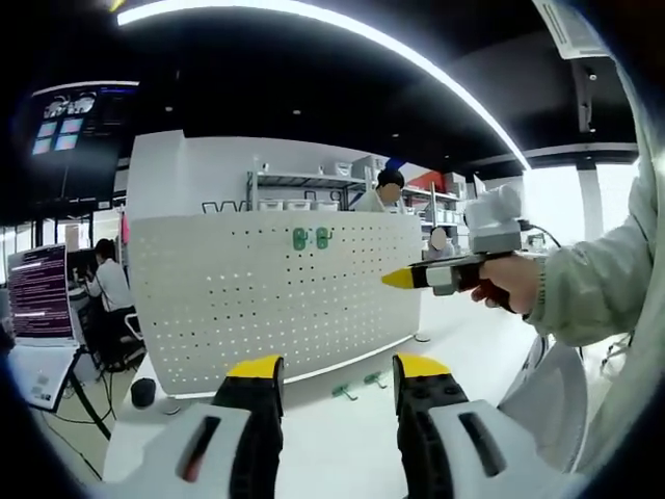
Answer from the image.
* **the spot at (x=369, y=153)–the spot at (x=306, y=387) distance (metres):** 3.917
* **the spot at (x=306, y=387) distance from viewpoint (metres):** 0.409
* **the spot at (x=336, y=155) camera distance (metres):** 3.304
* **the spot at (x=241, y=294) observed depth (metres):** 0.375
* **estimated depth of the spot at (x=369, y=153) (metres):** 3.647
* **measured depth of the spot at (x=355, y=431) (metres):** 0.276
